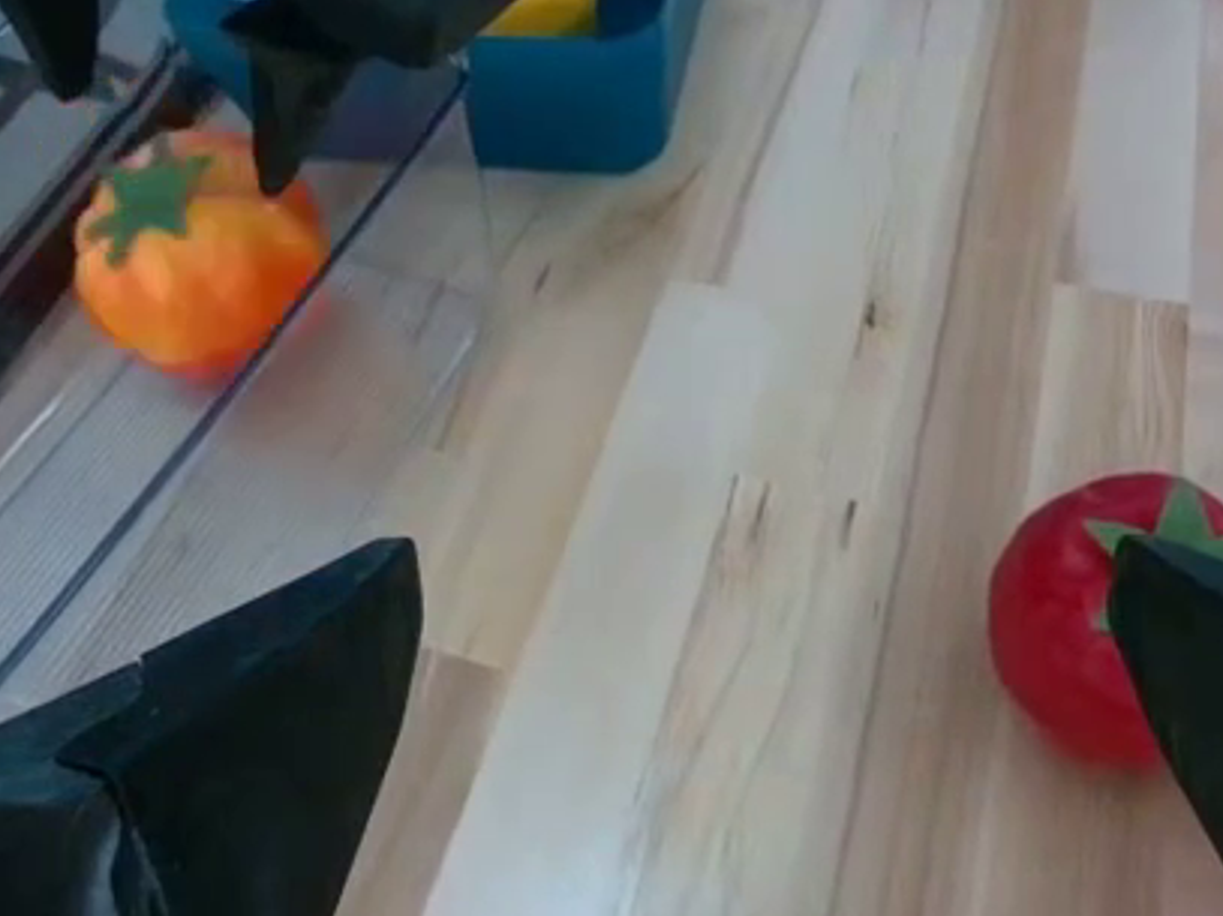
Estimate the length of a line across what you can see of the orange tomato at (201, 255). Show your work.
True size ~ 7.0 cm
Edge pixels: (107, 180), (278, 317)
Size in pixels = sqrt((278 - 107)**2 + (317 - 180)**2) = 219 px
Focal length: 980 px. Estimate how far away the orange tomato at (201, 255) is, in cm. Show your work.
Depth = focal length * true size / size in pixels = 980 * 7.0 / 219 = 31.3 cm
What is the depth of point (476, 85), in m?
0.34
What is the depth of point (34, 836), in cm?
5.3
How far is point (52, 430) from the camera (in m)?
0.34
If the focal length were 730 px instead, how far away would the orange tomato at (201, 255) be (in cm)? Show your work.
Depth = focal length * true size / size in pixels = 730 * 7.0 / 219 = 23.3 cm
